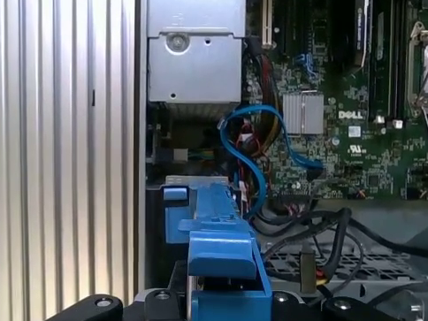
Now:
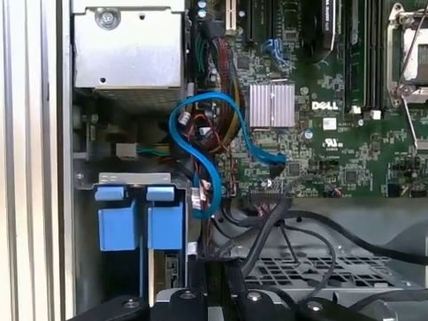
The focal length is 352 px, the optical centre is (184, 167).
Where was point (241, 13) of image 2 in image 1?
[276, 30]
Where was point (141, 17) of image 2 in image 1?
[207, 41]
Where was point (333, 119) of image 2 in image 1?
[358, 127]
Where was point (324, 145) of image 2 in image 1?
[349, 151]
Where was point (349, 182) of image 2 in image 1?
[372, 185]
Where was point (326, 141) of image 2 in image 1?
[351, 147]
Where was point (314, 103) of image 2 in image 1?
[340, 113]
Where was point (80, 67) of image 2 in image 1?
[153, 84]
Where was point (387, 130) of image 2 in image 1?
[407, 138]
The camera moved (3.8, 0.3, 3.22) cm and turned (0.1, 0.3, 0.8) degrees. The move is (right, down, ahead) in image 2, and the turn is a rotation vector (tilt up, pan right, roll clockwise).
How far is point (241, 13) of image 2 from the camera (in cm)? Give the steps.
In image 1: (276, 30)
Lens distortion: small
With the camera's turn undone = (276, 30) rotated by (-0.1, -0.3, -0.8) degrees = (272, 30)
Parallax in x = 272 - 241 = 31 px
Pixels from centre = 272 - 184 = 88 px
Depth = (focal length * move right - pixels from centre * move ahead) / parallax = (352 * 3.8 - 88 * 3.22) / 31 = (1337.6 - 283.36) / 31 = 1054.24 / 31 = 34.0 cm
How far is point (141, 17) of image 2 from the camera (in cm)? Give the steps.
In image 1: (207, 41)
Lens distortion: small
With the camera's turn undone = (207, 41) rotated by (-0.1, -0.3, -0.8) degrees = (203, 41)
Parallax in x = 203 - 141 = 62 px
Pixels from centre = 203 - 184 = 19 px
Depth = (focal length * move right - pixels from centre * move ahead) / parallax = (352 * 3.8 - 19 * 3.22) / 62 = (1337.6 - 61.18) / 62 = 1276.42 / 62 = 20.6 cm
